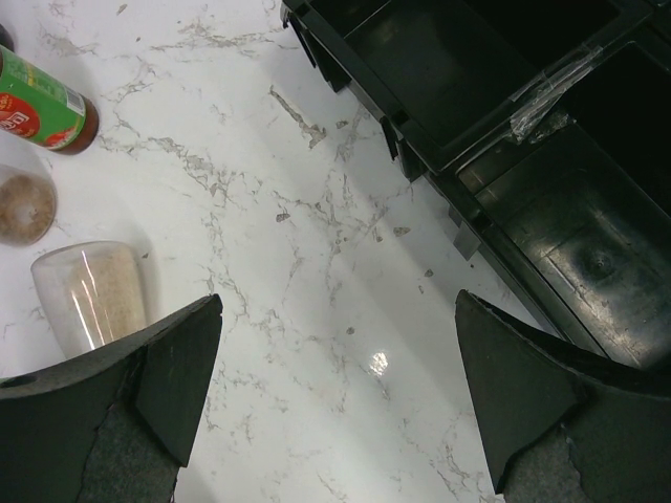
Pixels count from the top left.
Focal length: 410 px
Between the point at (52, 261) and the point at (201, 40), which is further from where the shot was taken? the point at (201, 40)
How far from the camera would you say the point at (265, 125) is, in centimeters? 31.0cm
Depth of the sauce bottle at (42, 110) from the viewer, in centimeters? 29.5cm
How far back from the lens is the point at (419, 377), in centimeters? 26.0cm
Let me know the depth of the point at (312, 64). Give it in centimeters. 28.5cm
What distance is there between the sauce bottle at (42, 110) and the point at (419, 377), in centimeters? 32.5cm
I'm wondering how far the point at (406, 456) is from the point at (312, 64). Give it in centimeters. 26.7cm
